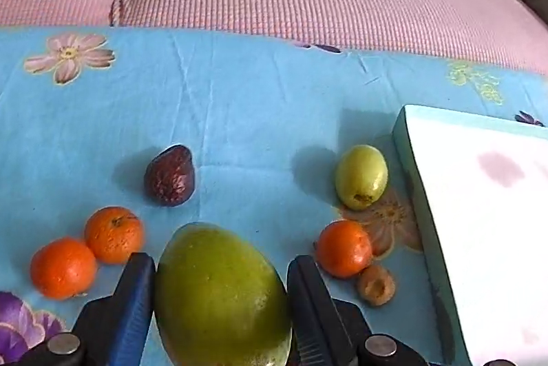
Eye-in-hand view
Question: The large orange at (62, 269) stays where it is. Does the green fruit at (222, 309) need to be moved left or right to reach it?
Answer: Left.

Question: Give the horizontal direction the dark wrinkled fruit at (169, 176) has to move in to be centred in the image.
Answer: Right.

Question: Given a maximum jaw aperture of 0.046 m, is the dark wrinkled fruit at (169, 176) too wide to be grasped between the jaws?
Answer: No.

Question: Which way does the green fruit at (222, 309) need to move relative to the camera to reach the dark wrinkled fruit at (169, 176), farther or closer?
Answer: Farther.

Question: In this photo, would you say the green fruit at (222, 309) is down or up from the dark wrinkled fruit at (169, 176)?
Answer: Down.

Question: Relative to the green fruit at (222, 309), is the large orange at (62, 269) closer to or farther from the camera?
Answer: Farther.

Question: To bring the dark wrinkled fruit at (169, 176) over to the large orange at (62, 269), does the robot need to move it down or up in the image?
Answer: Down.

